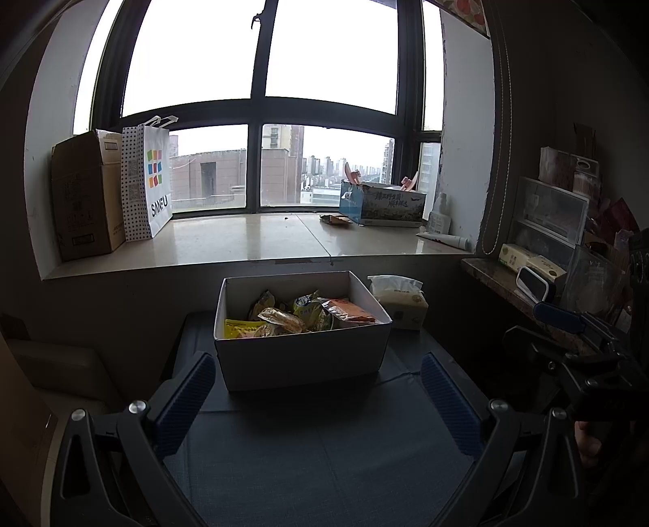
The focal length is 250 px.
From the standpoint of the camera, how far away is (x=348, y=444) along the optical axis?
0.313 m

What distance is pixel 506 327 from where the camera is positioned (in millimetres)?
1064

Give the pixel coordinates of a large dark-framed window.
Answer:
(260, 106)

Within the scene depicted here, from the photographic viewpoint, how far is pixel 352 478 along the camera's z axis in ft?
0.852

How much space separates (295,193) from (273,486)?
3.600 ft

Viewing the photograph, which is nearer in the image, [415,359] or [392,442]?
[392,442]

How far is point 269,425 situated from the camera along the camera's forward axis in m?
0.335

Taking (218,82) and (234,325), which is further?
(218,82)

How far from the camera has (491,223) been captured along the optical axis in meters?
0.716

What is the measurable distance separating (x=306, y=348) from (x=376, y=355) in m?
0.141

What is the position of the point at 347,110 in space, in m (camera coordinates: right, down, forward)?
(0.123, -0.771, 0.936)

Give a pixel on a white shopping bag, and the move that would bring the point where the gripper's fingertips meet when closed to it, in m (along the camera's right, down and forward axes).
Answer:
[152,178], offset (-0.599, -0.400, 0.561)

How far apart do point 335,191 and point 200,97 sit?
0.793 m

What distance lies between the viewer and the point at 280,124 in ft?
3.047

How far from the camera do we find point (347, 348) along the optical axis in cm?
40.1

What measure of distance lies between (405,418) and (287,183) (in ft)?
3.371

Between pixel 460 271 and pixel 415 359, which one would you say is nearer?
pixel 415 359

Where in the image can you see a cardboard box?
[87,195]

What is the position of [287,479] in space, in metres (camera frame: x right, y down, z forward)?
(-0.044, 0.268, 0.255)

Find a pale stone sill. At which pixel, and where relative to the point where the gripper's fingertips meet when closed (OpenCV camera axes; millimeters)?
(252,239), offset (-202, -157, 588)

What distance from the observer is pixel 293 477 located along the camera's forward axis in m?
0.259
